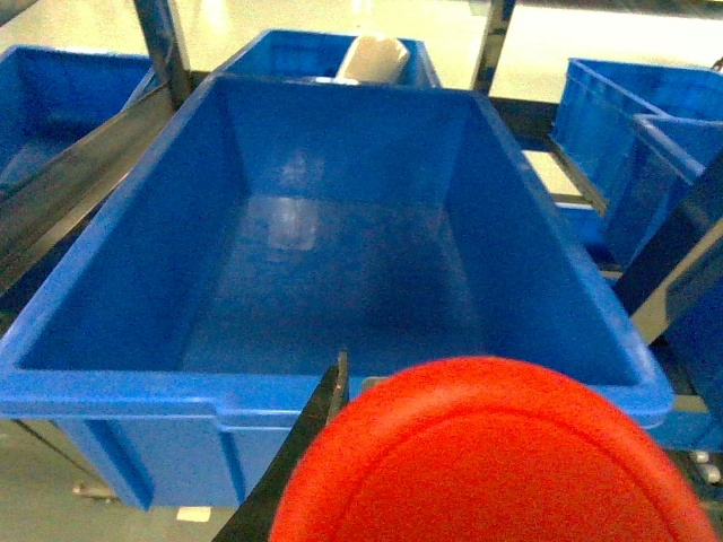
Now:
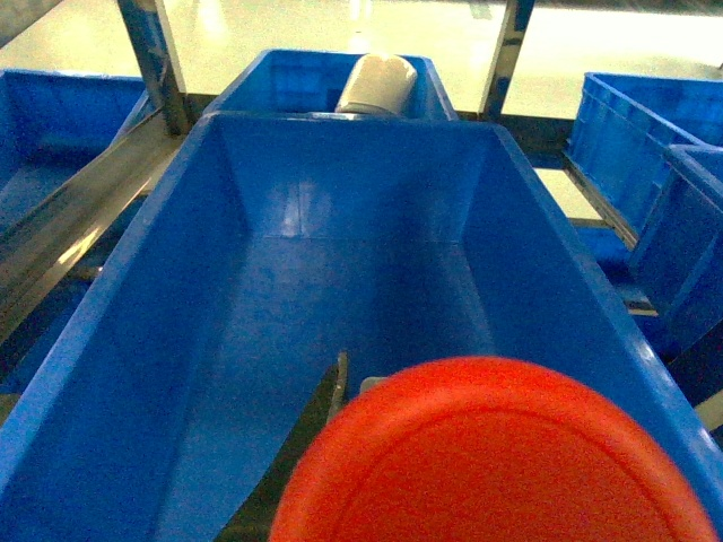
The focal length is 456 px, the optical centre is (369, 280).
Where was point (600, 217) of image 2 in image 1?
[579, 193]
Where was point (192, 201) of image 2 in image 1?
[196, 147]
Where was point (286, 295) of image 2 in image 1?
[280, 243]
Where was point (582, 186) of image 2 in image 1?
[564, 166]
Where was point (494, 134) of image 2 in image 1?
[473, 100]
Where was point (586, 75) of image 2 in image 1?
[570, 60]
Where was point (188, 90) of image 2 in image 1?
[192, 68]
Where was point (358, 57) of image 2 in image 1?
[354, 37]
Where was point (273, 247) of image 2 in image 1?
[269, 202]
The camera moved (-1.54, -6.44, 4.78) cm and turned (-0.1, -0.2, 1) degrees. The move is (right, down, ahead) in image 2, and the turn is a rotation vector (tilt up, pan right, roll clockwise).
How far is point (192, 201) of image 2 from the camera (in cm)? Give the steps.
Same point in image 1: (196, 147)
Lens distortion: small
Corrected for the turn = (196, 147) rotated by (0.1, 0.2, -1) degrees = (195, 149)
Parallax in y = 149 − 201 = -52 px
Pixels from centre = 149 − 280 = -131 px
Depth = (focal length × move down − pixels from centre × move ahead) ÷ parallax = (456 × (-6.44) − (-131) × 4.78) ÷ (-52) = (-2936.64 − (-626.18)) ÷ (-52) = -2310.46 ÷ (-52) = 44.4 cm
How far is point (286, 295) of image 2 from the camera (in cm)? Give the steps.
Same point in image 1: (280, 243)
Lens distortion: small
Corrected for the turn = (280, 243) rotated by (0.1, 0.2, -1) degrees = (281, 244)
Parallax in y = 244 − 295 = -51 px
Pixels from centre = 244 − 280 = -36 px
Depth = (focal length × move down − pixels from centre × move ahead) ÷ parallax = (456 × (-6.44) − (-36) × 4.78) ÷ (-51) = (-2936.64 − (-172.08)) ÷ (-51) = -2764.56 ÷ (-51) = 54.2 cm
